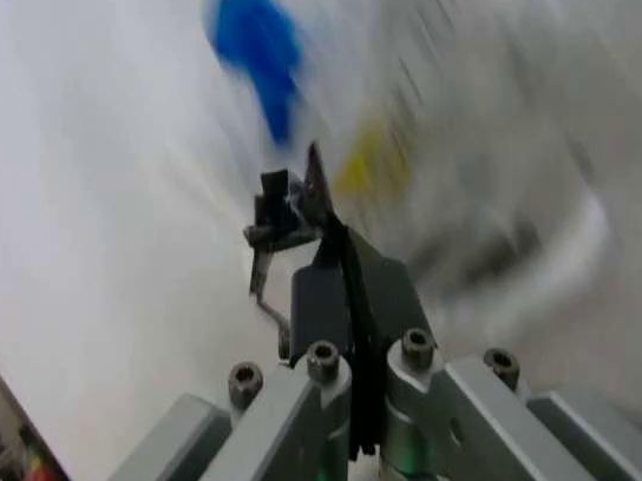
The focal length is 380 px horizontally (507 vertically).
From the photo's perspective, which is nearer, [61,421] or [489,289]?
[489,289]

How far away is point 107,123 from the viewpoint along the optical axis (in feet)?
1.618

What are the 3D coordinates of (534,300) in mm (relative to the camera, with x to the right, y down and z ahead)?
(198, 42, 369)

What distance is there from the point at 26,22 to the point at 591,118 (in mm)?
651

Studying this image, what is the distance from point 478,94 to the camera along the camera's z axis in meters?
0.351

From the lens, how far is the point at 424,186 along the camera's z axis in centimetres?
38.1

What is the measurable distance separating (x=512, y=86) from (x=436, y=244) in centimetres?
12.2

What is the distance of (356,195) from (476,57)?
139mm

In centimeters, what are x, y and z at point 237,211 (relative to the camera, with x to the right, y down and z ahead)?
(-10.3, -2.7, 46.8)

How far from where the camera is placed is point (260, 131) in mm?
397

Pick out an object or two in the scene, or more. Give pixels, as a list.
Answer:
- blurred garbage bag (256, 48)

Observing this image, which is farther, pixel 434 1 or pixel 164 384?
pixel 164 384

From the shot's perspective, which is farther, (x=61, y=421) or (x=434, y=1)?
(x=61, y=421)

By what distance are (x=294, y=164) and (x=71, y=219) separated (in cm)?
38.4

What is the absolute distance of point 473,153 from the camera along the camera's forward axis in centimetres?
36.4

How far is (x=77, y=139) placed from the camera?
51.5 centimetres

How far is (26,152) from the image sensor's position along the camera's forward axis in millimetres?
547

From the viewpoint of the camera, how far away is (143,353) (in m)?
0.579
